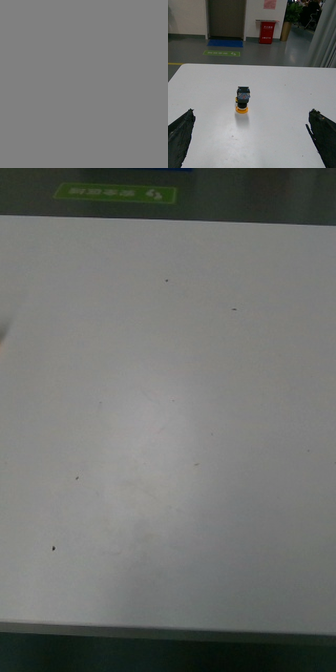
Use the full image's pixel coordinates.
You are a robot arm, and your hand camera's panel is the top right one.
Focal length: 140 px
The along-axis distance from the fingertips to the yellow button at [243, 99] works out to 24.0 centimetres.
